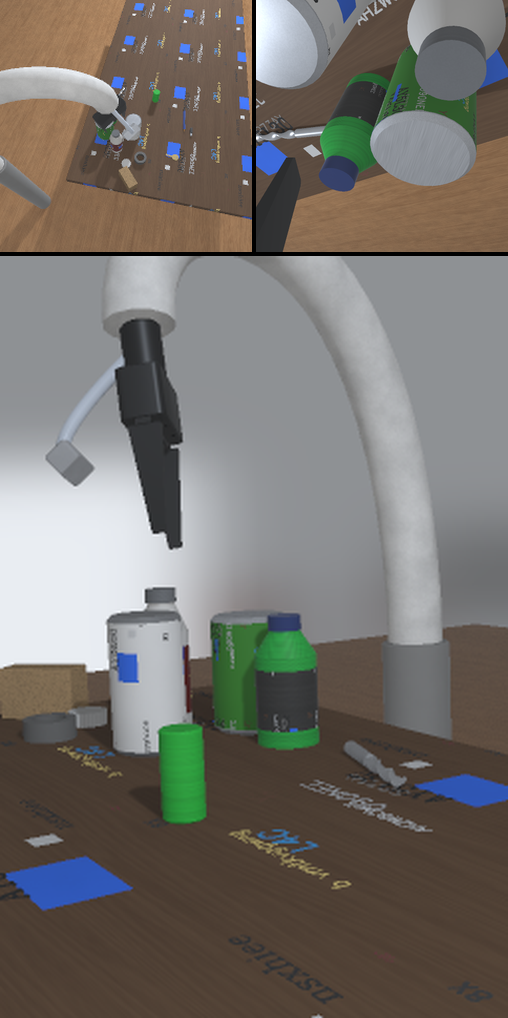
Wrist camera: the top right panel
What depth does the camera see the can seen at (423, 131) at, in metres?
Roughly 0.190 metres.

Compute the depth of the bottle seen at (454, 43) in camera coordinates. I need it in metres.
The camera is 0.119 metres from the bottle seen at (454, 43).

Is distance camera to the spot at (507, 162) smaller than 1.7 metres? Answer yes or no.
yes

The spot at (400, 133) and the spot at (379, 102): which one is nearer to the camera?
The spot at (400, 133) is nearer the lens.

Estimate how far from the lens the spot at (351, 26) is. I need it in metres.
About 0.192 metres.

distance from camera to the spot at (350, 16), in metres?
It's 0.184 metres away.

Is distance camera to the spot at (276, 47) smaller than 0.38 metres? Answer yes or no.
yes

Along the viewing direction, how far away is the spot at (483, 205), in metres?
Depth: 1.510 metres.

